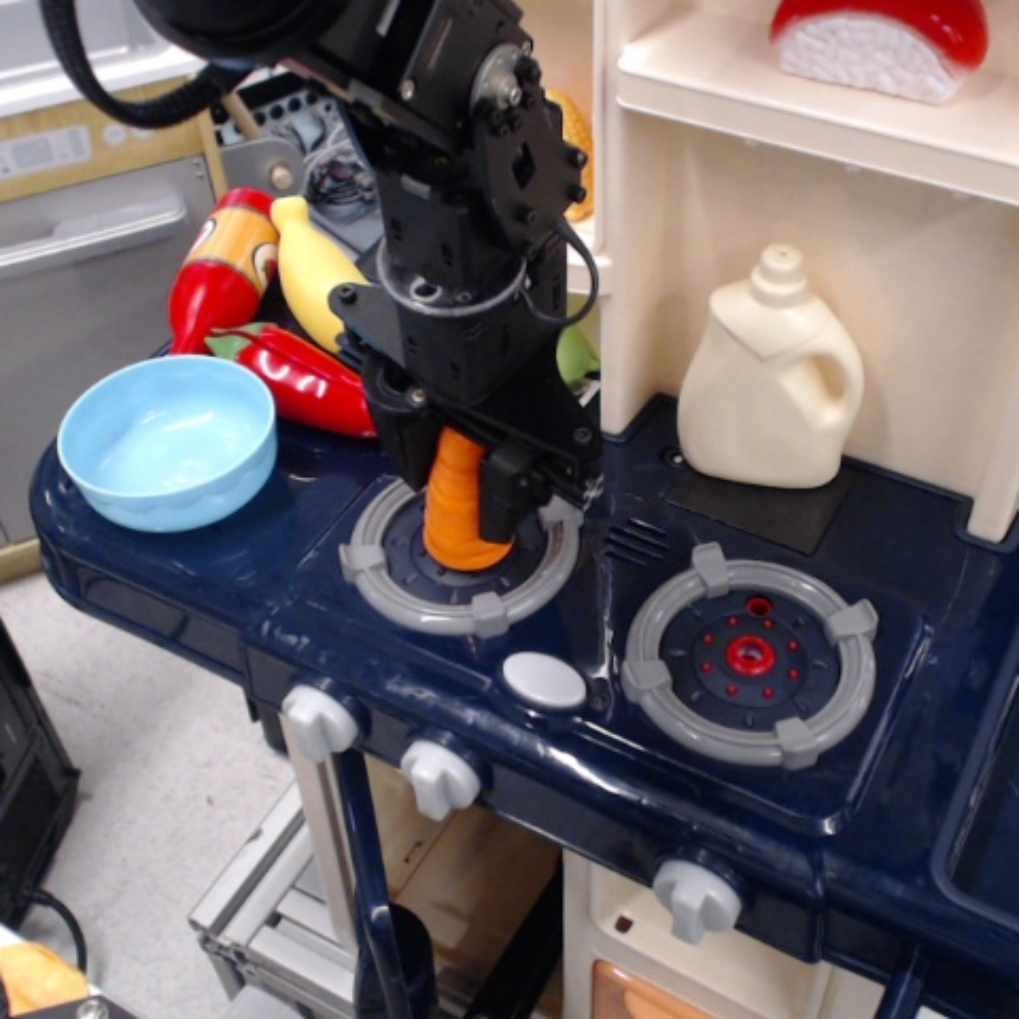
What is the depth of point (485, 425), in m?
0.396
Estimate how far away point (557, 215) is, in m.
0.340
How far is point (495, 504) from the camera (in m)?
0.403
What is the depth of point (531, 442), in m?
0.385
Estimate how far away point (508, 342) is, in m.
0.371
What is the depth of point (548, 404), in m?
0.379
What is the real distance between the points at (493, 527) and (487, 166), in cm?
15.0
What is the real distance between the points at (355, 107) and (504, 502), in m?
0.132
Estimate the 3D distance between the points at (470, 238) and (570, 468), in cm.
9.0
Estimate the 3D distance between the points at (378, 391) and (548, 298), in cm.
6.3
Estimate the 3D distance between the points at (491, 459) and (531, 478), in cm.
1.4
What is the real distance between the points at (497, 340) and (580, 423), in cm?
3.4
